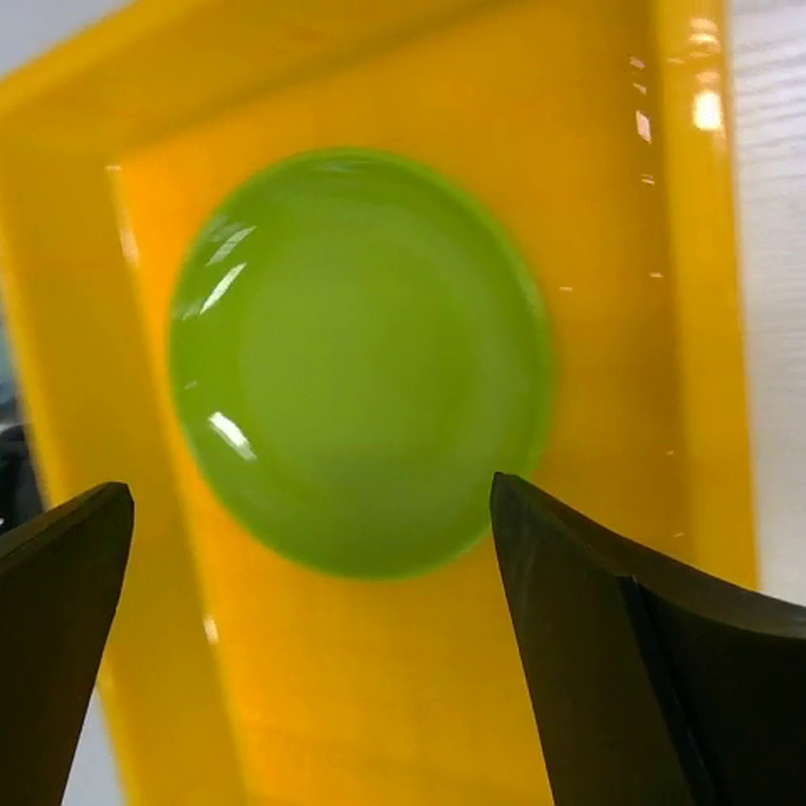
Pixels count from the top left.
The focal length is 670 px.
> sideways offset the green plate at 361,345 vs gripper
1.5 cm to the right
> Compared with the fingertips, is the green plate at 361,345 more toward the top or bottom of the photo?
top
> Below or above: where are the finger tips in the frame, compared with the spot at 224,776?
above
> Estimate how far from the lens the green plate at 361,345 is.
about 23.5 cm
